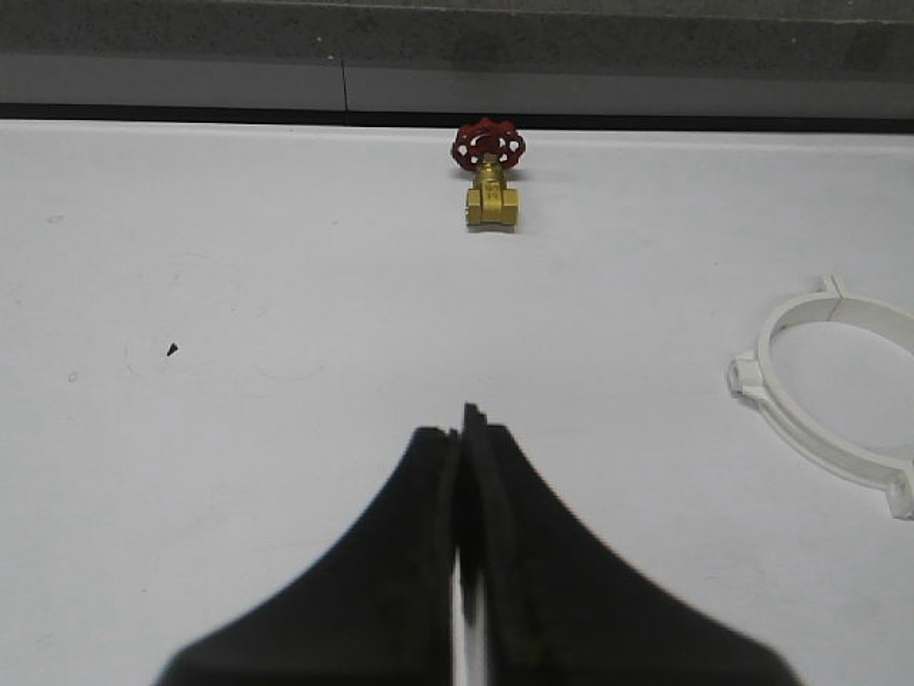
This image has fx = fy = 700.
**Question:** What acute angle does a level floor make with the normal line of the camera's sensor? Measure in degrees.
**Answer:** 51°

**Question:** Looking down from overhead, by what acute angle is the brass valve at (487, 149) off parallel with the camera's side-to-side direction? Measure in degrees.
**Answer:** 83°

